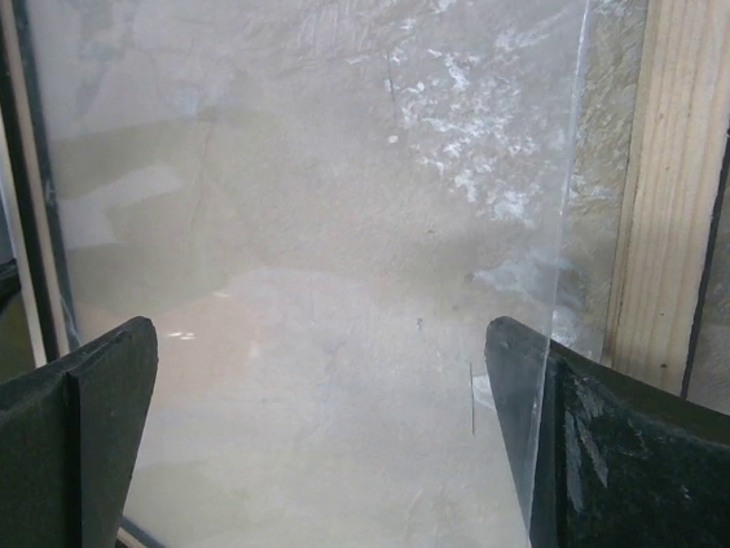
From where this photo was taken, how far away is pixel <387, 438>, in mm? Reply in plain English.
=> The z-distance from the camera to pixel <387, 438> is 208 millimetres.
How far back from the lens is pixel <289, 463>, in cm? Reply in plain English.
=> Pixel <289, 463> has a depth from the camera of 24.5 centimetres.
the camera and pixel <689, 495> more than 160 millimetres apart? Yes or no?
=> No
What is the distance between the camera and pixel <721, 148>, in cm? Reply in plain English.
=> Along the camera's viewing axis, pixel <721, 148> is 12.3 centimetres out.
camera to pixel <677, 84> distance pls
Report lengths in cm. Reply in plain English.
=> Pixel <677, 84> lies at roughly 13.1 centimetres from the camera.
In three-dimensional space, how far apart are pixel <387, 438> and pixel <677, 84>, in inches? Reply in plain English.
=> Going straight from pixel <387, 438> to pixel <677, 84> covers 5.6 inches.
